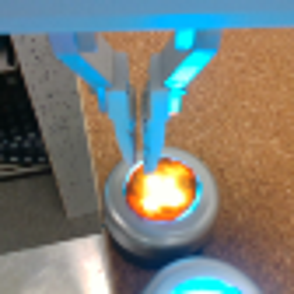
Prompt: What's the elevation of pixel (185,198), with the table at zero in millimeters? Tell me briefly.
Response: Measured up from the table, pixel (185,198) is at 42 millimeters.

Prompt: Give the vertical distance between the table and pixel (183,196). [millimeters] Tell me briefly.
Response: Relative to the table, the height of pixel (183,196) is 42 millimeters.

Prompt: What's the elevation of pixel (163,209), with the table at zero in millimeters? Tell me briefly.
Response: Relative to the table, the height of pixel (163,209) is 41 millimeters.

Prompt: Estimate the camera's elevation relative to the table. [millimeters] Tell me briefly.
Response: The camera is 219 millimeters above the table.

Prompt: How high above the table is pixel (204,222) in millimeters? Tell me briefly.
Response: Measured up from the table, pixel (204,222) is at 36 millimeters.

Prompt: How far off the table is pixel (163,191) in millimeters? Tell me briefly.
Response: Pixel (163,191) is 43 millimeters above the table.

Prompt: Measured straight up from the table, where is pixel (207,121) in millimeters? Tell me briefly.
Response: Pixel (207,121) is 0 millimeters above the table.

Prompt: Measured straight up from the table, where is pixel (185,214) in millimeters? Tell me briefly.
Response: Relative to the table, the height of pixel (185,214) is 40 millimeters.

